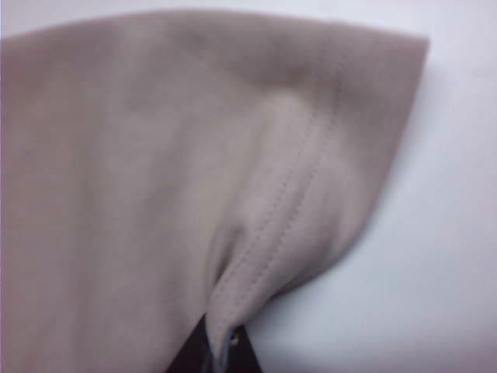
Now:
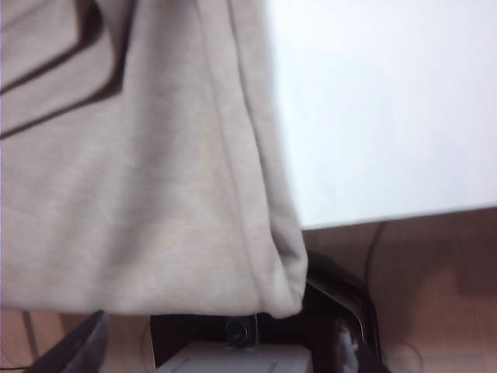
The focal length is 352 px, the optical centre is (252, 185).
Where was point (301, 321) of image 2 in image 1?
out of view
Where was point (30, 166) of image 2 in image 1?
out of view
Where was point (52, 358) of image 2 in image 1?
on the gripper
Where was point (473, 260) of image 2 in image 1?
out of view
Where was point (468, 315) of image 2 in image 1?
out of view
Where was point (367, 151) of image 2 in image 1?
out of view
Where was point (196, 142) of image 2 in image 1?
out of view
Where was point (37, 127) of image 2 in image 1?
out of view
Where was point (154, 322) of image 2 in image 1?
out of view
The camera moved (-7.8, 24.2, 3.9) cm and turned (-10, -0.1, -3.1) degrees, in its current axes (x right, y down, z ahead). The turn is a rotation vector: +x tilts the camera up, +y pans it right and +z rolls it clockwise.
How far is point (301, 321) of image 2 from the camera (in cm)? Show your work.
Same point in image 1: out of view, so can't triangulate
Depth by eye ≈ 78.0 cm
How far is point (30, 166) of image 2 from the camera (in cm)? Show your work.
Same point in image 1: out of view, so can't triangulate
Depth by eye ≈ 15.6 cm
